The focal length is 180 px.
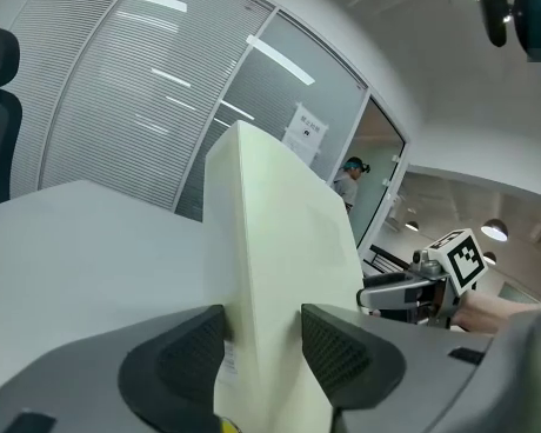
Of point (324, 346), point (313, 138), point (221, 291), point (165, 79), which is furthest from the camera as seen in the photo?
point (313, 138)

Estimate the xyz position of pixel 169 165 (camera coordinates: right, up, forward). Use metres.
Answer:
(-0.666, 0.343, 1.058)

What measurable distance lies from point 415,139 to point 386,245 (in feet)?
7.405

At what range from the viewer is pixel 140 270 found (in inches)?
12.56

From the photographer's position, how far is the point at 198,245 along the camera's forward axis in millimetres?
564

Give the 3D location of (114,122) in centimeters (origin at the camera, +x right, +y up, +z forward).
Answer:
(-99.8, 61.1, 83.6)

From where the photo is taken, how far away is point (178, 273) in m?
0.379

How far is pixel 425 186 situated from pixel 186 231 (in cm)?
341.8

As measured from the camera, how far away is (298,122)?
129.2 centimetres

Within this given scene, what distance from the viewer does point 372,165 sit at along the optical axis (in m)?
2.047

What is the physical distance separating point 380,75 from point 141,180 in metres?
2.427

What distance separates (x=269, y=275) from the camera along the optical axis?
0.355 feet

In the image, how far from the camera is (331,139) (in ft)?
4.725

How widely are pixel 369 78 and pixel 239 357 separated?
222.9 centimetres

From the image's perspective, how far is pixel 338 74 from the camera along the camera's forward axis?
1286mm

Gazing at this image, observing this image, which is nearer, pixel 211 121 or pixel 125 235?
pixel 125 235

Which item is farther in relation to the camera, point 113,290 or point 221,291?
point 113,290

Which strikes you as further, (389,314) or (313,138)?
(313,138)

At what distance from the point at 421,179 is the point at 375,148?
1.159m

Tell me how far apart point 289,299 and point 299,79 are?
1.579 metres

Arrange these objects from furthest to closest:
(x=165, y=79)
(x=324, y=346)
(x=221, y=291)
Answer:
(x=165, y=79), (x=221, y=291), (x=324, y=346)

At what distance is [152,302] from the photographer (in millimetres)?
262

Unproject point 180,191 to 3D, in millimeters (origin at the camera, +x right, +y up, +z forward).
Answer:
(-619, 176, 1133)
